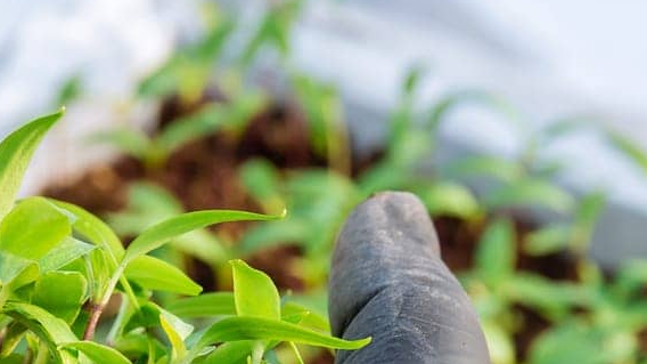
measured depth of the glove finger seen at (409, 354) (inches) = 15
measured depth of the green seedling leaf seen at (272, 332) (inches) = 14
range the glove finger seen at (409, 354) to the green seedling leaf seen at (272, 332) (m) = 0.04
